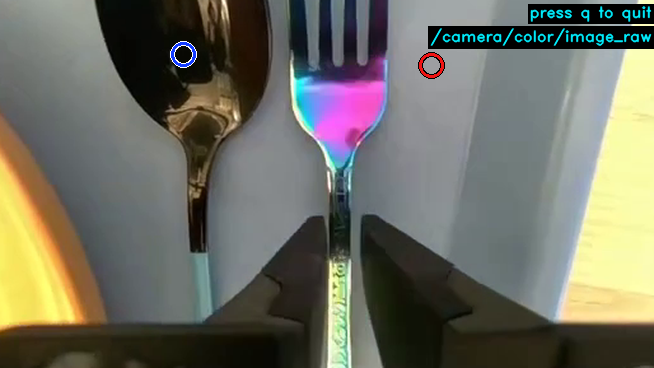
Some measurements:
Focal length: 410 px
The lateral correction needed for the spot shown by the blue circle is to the left.
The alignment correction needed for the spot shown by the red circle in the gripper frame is 2.4 cm right and 4.2 cm up.
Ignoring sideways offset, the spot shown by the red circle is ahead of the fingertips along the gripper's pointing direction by 1.6 cm.
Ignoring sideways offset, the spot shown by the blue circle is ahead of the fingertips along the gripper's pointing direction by 0.9 cm.
